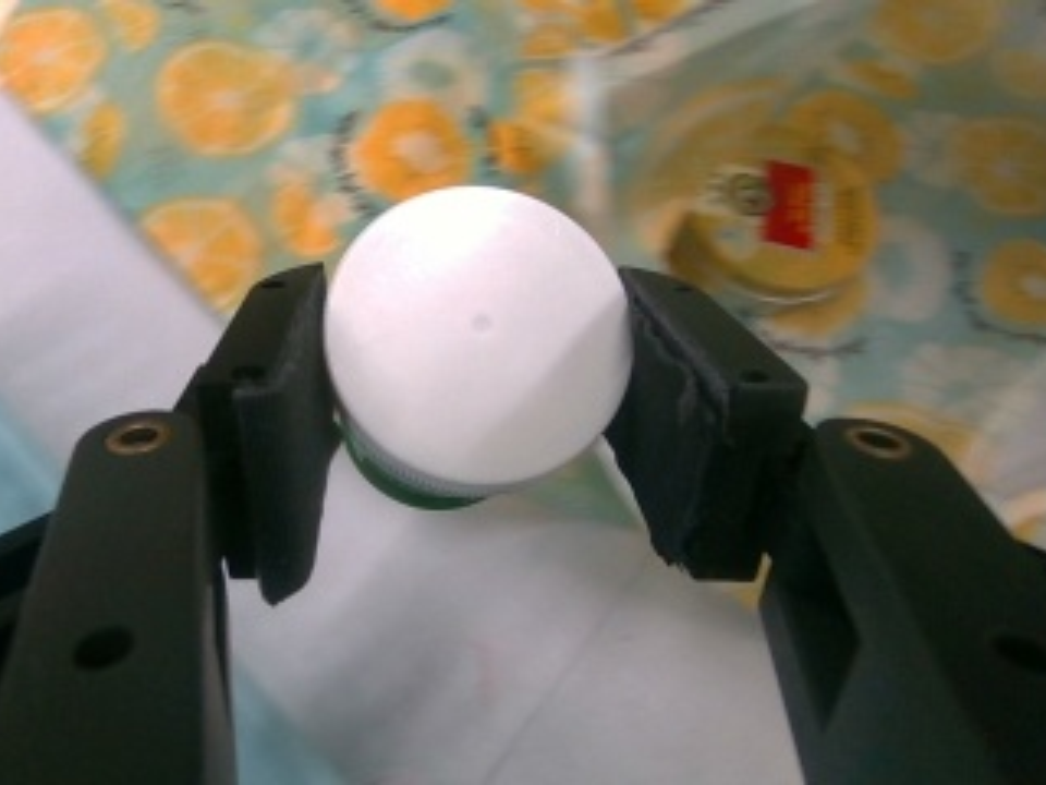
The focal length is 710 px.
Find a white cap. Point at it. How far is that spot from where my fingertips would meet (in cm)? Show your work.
Where the fingertips would meet: pixel (452, 361), depth: about 10.8 cm
White cap: pixel (475, 305), depth: about 8.4 cm
Forward = object depth - fingertip depth = 8.4 - 10.8 = -2.4 cm
Right of the fingertips: about 0.2 cm
Down from the fingertips: about -0.6 cm
Total distance = sqrt(forward^2 + right^2 + down^2) = sqrt((-2.4)^2 + 0.2^2 + (-0.6)^2) = 2.5 cm
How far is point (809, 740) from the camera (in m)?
0.06
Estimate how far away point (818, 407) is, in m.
0.25
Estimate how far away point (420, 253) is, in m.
0.09
